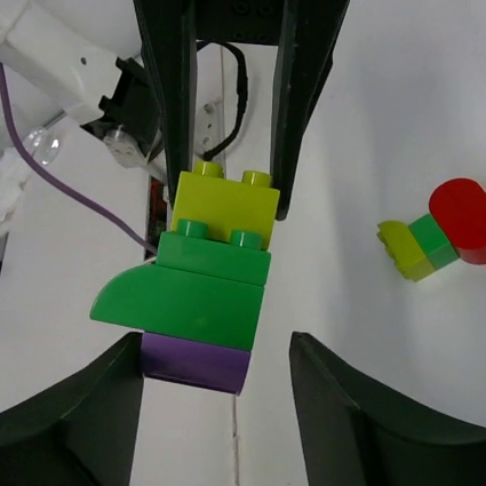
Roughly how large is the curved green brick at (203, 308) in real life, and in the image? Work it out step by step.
Actual size: about 4.4 cm
Opposite edges: (103, 288), (258, 319)
Size in pixels = sqrt((258 - 103)^2 + (319 - 288)^2) = 158 px
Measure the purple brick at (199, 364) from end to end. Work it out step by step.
Actual size: about 3.1 cm
Opposite edges: (140, 353), (246, 373)
Size in pixels = sqrt((246 - 140)^2 + (373 - 353)^2) = 108 px
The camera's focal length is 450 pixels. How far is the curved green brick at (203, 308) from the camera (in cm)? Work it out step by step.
Depth = focal length * actual size / size in pixels = 450 * 4.4 / 158 = 12.5 cm
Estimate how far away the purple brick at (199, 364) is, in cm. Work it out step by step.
Depth = focal length * actual size / size in pixels = 450 * 3.1 / 108 = 12.9 cm
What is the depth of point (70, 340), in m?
0.618
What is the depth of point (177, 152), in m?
0.155
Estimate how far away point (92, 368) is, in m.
0.109
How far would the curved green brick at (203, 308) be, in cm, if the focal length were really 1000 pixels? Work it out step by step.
Depth = focal length * actual size / size in pixels = 1000 * 4.4 / 158 = 27.8 cm
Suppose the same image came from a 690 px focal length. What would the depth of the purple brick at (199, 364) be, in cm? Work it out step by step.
Depth = focal length * actual size / size in pixels = 690 * 3.1 / 108 = 19.8 cm
